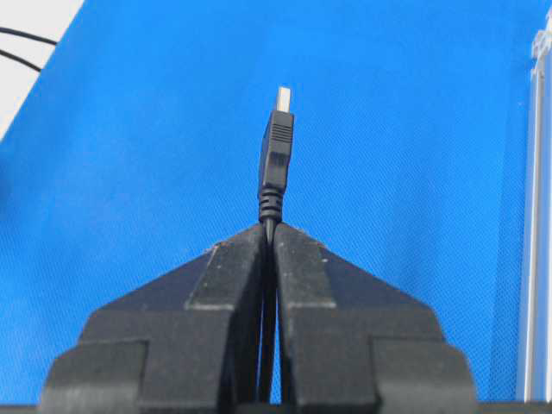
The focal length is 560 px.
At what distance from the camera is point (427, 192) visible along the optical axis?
0.827 ft

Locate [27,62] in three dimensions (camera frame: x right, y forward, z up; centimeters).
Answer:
(-12.5, 28.6, 7.8)

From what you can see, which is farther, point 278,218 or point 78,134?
point 78,134

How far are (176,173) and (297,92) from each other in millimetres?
74

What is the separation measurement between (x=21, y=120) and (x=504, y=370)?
24.8 centimetres

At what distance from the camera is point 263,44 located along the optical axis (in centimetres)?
29.8

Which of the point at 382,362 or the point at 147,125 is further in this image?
the point at 147,125

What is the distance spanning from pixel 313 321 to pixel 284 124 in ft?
0.312

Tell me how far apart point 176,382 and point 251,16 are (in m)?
0.274

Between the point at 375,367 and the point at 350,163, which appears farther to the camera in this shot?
the point at 350,163

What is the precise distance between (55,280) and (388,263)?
0.465ft

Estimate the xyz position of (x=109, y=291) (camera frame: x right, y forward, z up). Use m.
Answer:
(-0.069, 0.236, -0.032)

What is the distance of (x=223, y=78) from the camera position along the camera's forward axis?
288 millimetres

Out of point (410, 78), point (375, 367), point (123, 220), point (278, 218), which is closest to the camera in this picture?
point (375, 367)

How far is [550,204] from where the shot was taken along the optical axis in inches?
9.19

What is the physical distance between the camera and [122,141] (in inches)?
10.69

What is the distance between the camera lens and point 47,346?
226mm

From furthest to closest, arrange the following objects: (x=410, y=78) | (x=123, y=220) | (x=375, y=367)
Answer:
1. (x=410, y=78)
2. (x=123, y=220)
3. (x=375, y=367)

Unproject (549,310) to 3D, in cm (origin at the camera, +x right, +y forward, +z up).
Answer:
(10.1, 20.4, -3.5)

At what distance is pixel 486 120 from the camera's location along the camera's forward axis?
269 mm

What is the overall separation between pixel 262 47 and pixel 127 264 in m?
0.136

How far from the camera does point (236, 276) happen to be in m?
0.098

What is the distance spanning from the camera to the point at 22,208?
10.08 inches
